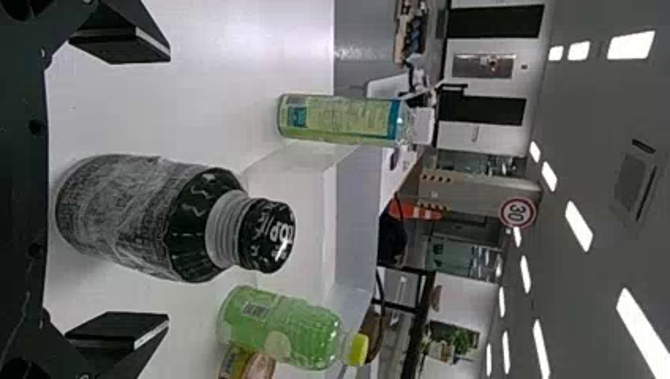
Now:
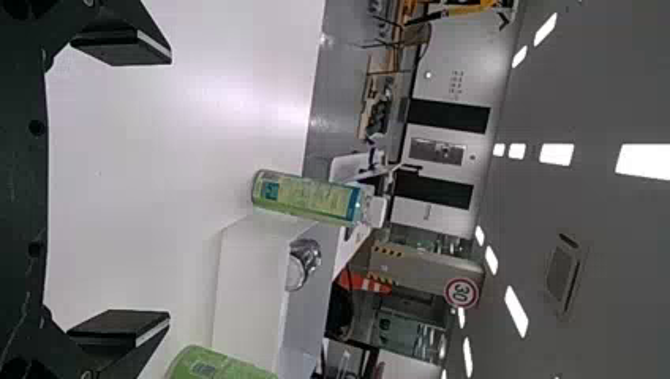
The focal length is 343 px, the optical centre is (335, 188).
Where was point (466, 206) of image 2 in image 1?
[519, 122]
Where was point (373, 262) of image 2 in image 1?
[422, 190]
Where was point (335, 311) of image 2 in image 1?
[388, 241]
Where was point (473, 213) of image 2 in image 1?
[526, 129]
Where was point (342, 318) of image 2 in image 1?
[395, 246]
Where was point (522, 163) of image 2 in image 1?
[585, 64]
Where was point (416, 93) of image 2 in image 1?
[455, 3]
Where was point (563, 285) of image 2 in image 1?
[634, 194]
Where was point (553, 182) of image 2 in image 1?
[625, 81]
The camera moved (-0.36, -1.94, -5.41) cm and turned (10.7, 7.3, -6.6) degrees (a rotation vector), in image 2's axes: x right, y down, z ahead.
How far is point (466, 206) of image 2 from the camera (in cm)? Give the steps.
Same point in image 1: (519, 122)
Lens distortion: small
Without the rotation = (519, 122) rotated by (-10.7, -7.3, 6.6) degrees = (466, 206)
Parallax in x = 466 − 466 = 0 px, too small to triangulate
Depth ≈ 862.1 cm
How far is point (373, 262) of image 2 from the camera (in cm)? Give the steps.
Same point in image 1: (422, 190)
Lens distortion: small
Without the rotation = (422, 190) rotated by (-10.7, -7.3, 6.6) degrees = (374, 262)
Parallax in x = 374 − 373 = 1 px, too small to triangulate
Depth ≈ 781.8 cm
